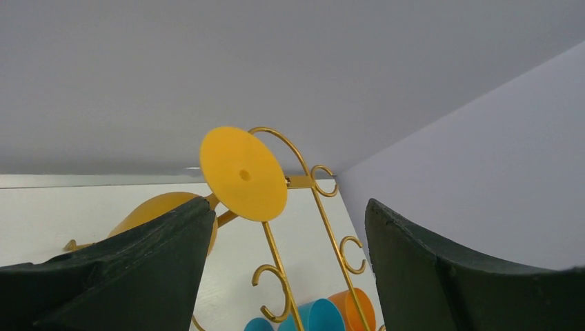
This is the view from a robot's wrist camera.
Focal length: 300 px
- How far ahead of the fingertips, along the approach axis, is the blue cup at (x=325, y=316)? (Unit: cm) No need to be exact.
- 3 cm
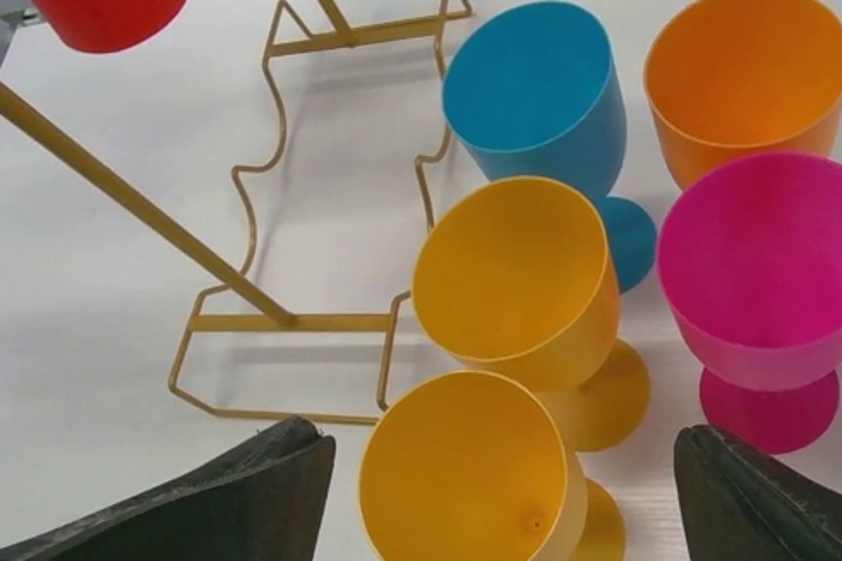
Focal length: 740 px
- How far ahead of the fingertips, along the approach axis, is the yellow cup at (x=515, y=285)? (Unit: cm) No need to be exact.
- 18 cm
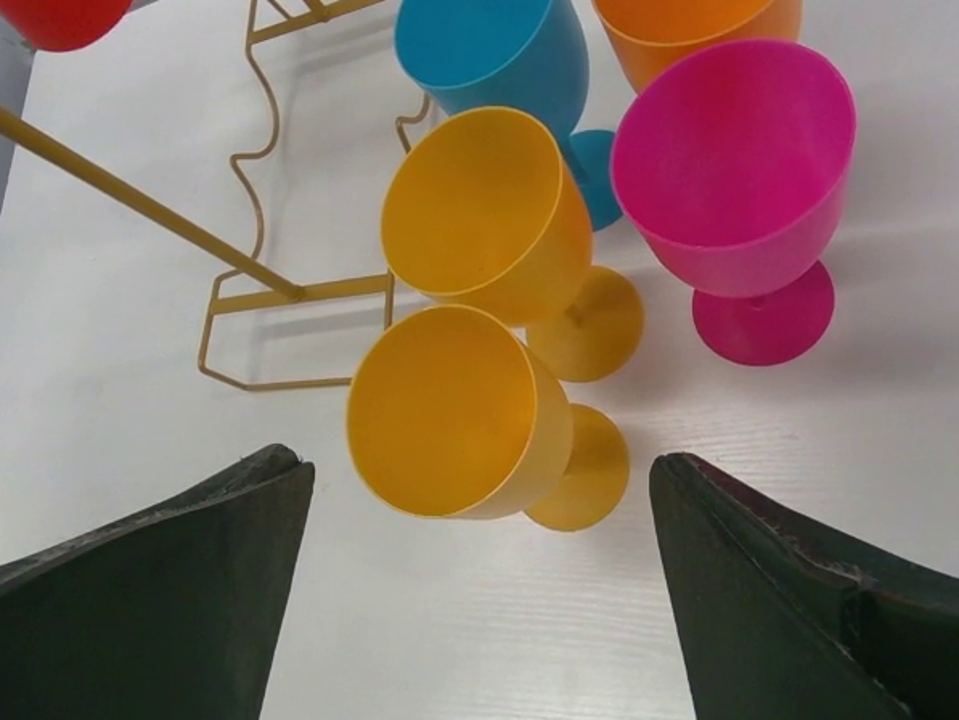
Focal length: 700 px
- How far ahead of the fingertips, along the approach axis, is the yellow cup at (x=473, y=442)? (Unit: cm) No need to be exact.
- 11 cm
